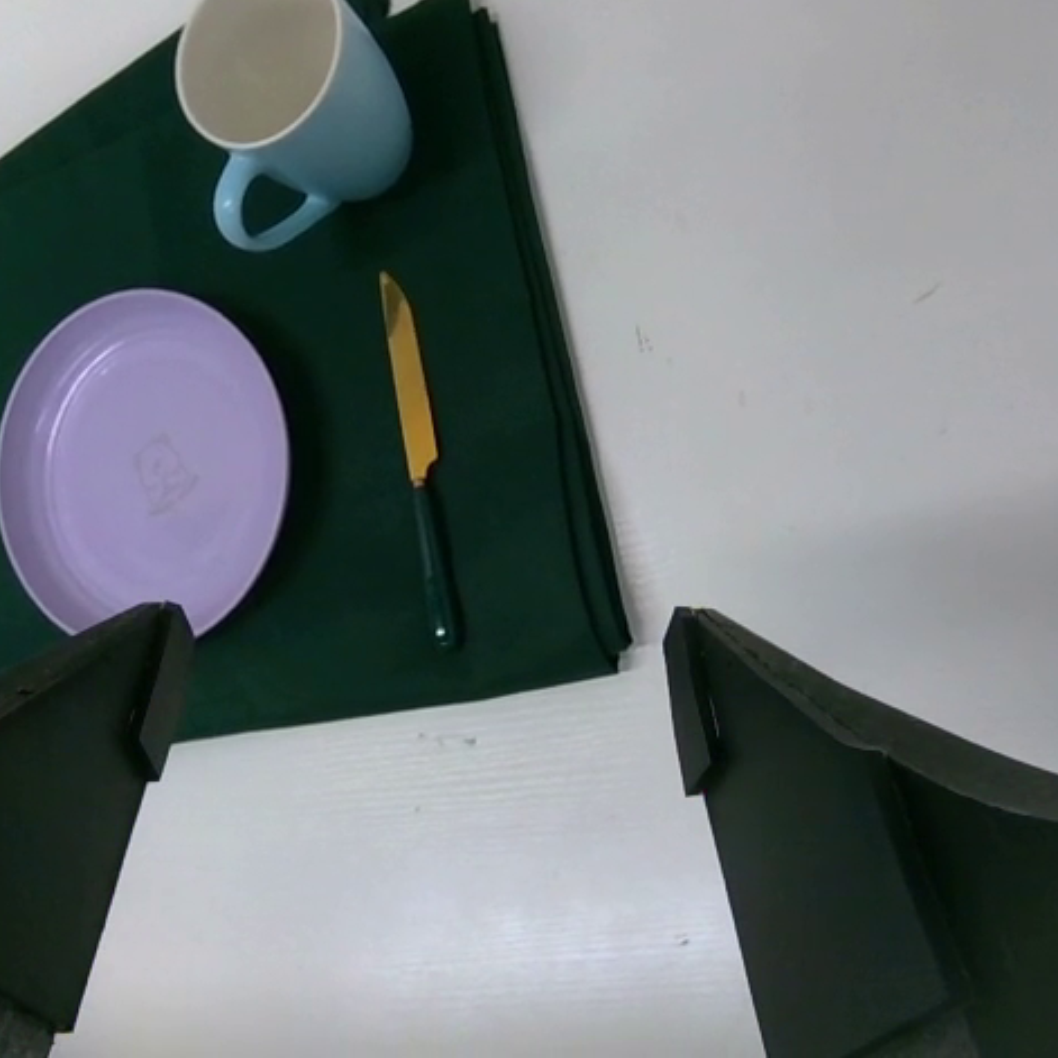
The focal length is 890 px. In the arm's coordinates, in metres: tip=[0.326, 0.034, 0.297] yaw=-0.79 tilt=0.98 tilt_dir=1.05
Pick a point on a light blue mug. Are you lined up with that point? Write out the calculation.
Light blue mug: pixel (286, 79)
Going straight down, the gripper lands at: (674, 589)
Error right in the image ≈ -0.161 m
Error up in the image ≈ 0.234 m
Image right, in the arm's axes = (cos(yaw), sin(yaw)) = (cos(-0.79), sin(-0.79)) = (0.704, -0.710)
Image up, in the arm's axes = (-sin(yaw), cos(yaw)) = (0.710, 0.704)
Move = error right × image right + error up × image up = -0.161 × (0.704, -0.710) + 0.234 × (0.710, 0.704) = (0.053, 0.279) m
Target = tip + move = (0.326, 0.034) + (0.053, 0.279) = (0.379, 0.313) m
Distance to move = √(0.053² + 0.279²) = 0.284 m
Lined up (within 0.02 m)? 0.284 ≥ 0.02, so no
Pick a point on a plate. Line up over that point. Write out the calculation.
Plate: pixel (140, 457)
Going straight down, the gripper lands at: (674, 589)
Error right in the image ≈ -0.298 m
Error up in the image ≈ 0.071 m
Image right, in the arm's axes = (cos(yaw), sin(yaw)) = (cos(-0.79), sin(-0.79)) = (0.704, -0.710)
Image up, in the arm's axes = (-sin(yaw), cos(yaw)) = (0.710, 0.704)
Move = error right × image right + error up × image up = -0.298 × (0.704, -0.710) + 0.071 × (0.710, 0.704) = (-0.159, 0.262) m
Target = tip + move = (0.326, 0.034) + (-0.159, 0.262) = (0.167, 0.296) m
Distance to move = √((-0.159)² + 0.262²) = 0.306 m
Lined up already (within 0.02 m)? 0.306 ≥ 0.02, so no
